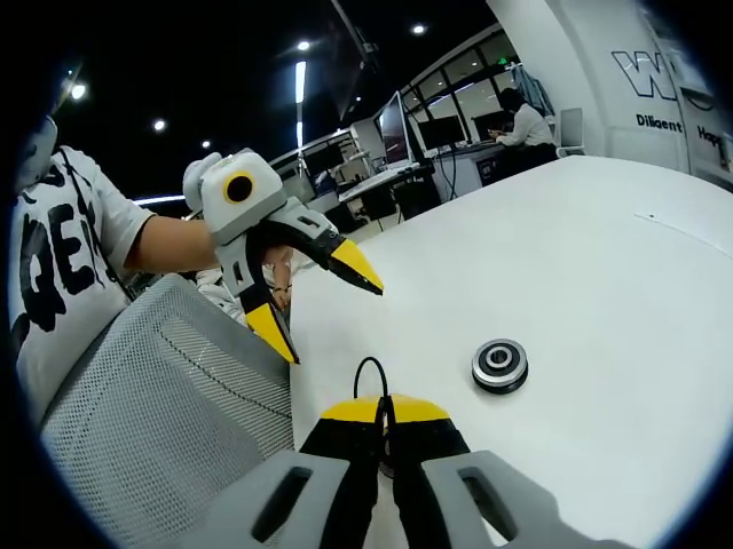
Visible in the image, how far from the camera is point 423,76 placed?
3188mm

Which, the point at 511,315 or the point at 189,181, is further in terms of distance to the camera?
the point at 511,315

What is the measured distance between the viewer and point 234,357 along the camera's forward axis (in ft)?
0.74

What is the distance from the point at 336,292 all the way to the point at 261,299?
0.24m

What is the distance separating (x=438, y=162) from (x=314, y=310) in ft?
7.32

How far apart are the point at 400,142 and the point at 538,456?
0.82 m

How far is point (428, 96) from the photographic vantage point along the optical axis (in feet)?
11.62

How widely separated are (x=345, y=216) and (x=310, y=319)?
3487 millimetres

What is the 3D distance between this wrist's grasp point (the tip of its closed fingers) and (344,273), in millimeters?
97

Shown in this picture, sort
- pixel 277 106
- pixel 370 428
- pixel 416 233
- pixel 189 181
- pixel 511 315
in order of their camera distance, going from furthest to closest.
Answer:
pixel 277 106
pixel 416 233
pixel 511 315
pixel 189 181
pixel 370 428

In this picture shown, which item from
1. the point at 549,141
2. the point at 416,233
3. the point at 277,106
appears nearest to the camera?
the point at 416,233

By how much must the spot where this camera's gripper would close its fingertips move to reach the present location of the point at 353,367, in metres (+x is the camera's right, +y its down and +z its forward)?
(-0.028, 0.026, 0.108)

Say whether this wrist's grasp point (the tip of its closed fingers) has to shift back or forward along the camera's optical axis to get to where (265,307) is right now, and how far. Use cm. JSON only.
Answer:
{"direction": "forward", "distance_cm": 3.4}

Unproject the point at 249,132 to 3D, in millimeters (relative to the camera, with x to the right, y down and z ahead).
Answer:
(-2274, -2655, 3277)

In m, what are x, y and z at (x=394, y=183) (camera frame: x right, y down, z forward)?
(0.055, -0.301, 0.706)

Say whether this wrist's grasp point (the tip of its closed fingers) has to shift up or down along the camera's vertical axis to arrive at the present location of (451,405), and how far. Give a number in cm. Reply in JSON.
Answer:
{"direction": "down", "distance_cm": 3.0}

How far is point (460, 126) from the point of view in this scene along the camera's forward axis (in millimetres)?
2256

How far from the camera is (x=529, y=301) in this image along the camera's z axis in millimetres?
209

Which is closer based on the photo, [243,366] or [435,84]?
[243,366]

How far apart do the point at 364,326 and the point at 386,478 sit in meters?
0.18

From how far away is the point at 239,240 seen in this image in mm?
191

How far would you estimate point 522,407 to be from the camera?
0.418ft

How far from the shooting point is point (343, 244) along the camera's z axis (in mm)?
186

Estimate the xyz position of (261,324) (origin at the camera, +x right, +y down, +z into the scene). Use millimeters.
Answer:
(-80, 30, 154)

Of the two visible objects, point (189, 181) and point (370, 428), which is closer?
point (370, 428)

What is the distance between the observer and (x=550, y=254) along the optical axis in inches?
10.01

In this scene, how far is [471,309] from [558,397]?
13.4 cm
